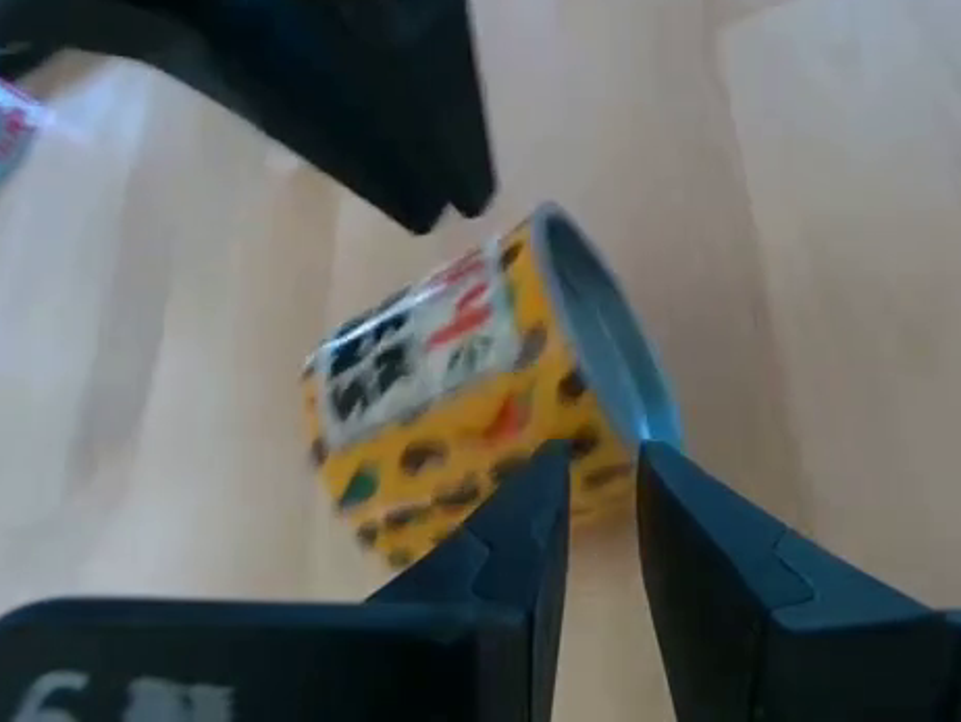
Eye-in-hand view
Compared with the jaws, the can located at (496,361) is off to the left.
